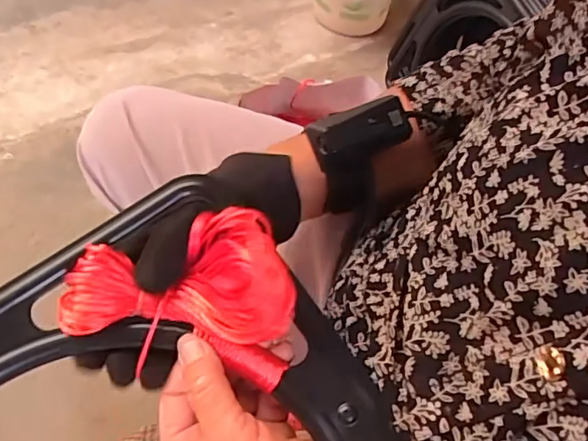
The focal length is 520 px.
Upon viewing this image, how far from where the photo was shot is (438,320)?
253 mm

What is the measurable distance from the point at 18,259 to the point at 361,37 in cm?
77.0

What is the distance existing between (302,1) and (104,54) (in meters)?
0.430

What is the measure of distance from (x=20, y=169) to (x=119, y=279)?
74.1 cm

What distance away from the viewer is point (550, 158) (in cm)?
21.3

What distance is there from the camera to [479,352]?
0.232 metres

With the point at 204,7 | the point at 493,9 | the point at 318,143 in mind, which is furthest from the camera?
the point at 204,7

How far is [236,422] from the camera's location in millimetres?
253

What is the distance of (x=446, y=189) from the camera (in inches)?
10.71

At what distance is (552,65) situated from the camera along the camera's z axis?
0.240 metres

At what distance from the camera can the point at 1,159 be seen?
931mm

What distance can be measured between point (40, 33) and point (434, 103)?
99.1cm

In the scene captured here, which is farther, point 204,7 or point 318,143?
point 204,7

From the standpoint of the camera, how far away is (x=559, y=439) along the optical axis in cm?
19.8

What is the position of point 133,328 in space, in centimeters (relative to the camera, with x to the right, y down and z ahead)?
(-8.7, 5.8, 28.8)

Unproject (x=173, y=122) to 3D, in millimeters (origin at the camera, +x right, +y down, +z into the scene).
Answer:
(-118, -97, 506)

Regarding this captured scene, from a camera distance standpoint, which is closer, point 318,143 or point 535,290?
point 535,290

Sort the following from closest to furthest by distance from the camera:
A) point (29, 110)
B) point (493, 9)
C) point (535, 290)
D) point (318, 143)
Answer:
point (535, 290) < point (318, 143) < point (493, 9) < point (29, 110)

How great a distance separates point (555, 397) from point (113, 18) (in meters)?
1.128

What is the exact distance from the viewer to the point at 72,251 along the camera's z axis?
0.292 m

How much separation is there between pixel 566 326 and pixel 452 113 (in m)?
0.197

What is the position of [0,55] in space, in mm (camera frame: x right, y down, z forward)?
(-597, -337, 1049)
